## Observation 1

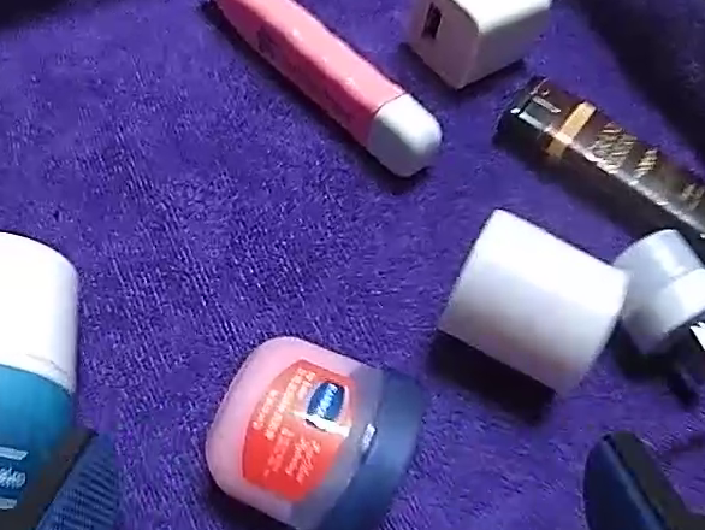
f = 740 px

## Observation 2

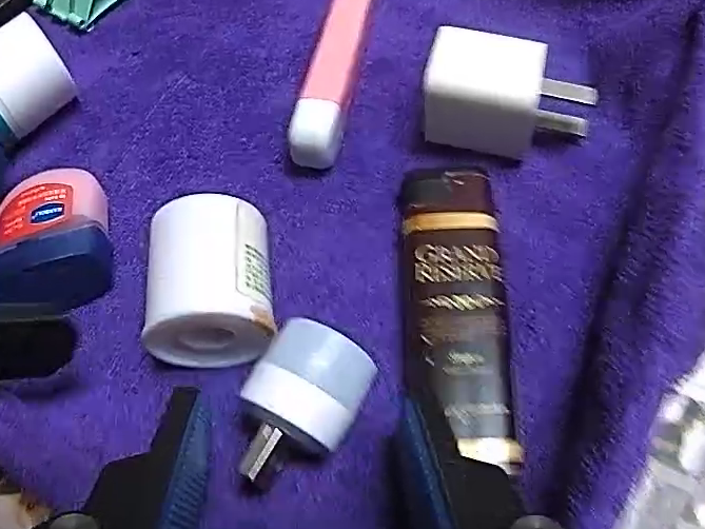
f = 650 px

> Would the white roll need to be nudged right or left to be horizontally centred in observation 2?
right
